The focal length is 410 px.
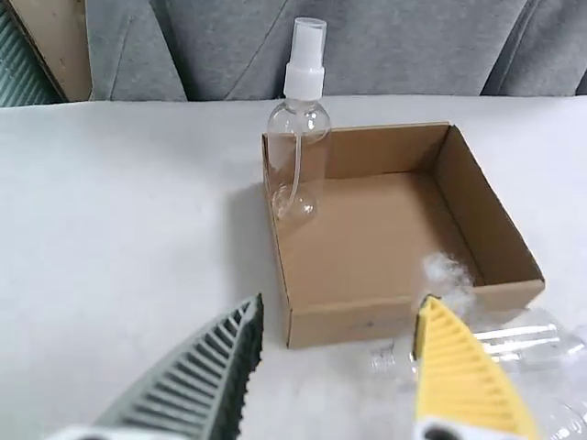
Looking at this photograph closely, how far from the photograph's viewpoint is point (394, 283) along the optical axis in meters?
0.291

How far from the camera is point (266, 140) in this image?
300mm

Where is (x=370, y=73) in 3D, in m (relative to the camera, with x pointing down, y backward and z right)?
(-0.139, -0.391, 0.071)

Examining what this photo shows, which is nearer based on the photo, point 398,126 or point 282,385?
point 282,385

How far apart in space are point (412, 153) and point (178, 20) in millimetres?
227

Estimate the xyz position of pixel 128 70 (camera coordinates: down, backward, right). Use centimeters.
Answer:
(-13.6, -37.5, -14.9)

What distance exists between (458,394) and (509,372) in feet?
0.672

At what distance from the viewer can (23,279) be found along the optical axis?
0.915 feet

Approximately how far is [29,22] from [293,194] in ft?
3.280

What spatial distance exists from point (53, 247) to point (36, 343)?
7.3cm

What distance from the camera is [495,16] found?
13.84 inches

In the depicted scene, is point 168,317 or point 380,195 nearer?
point 168,317

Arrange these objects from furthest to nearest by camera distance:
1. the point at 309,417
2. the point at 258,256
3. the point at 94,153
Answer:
1. the point at 94,153
2. the point at 258,256
3. the point at 309,417

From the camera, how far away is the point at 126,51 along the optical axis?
0.361 metres

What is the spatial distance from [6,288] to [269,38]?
0.907 ft

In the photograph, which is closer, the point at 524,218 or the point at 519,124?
the point at 524,218

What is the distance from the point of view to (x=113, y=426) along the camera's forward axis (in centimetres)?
7.5

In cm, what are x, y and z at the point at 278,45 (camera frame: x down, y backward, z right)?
(-15.6, -36.7, -1.4)

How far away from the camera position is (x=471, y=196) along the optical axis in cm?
30.4

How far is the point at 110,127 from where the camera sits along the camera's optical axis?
1.250 feet

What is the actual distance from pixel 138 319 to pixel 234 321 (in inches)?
7.15

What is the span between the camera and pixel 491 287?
9.64 inches

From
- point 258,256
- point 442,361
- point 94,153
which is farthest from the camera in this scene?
point 94,153
